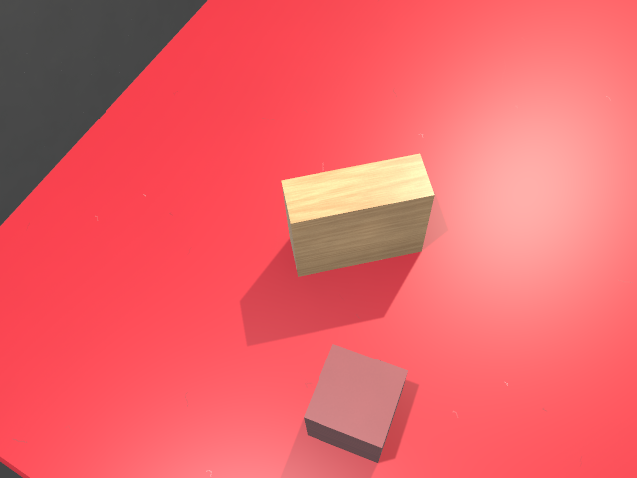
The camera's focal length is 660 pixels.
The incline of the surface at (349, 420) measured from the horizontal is 0 degrees.
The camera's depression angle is 61 degrees.
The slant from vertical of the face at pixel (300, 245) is 0 degrees.
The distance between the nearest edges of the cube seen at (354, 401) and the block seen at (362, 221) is 5.6 centimeters.
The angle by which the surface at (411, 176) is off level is 0 degrees.
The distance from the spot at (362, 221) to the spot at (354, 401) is 8.9 centimeters.
